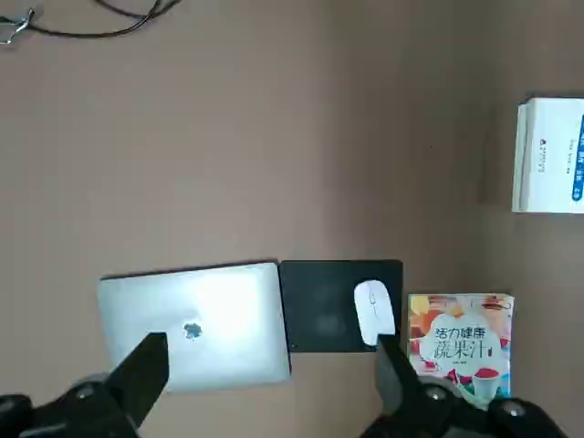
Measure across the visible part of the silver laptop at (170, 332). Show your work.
True span ≈ 30.6 cm
Edge pixels: (106, 339), (283, 321)
Span in the image = √((283 − 106)² + (339 − 321)²) = 178 px
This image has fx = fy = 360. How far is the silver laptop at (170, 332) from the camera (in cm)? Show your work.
Depth = focal length × true span / span in the image = 360 × 30.6 / 178 = 61.9 cm
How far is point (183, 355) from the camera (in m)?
0.606
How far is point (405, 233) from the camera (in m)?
0.590
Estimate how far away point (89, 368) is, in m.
0.615
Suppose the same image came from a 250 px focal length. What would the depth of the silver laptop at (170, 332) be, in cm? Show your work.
Depth = focal length × true span / span in the image = 250 × 30.6 / 178 = 43.0 cm
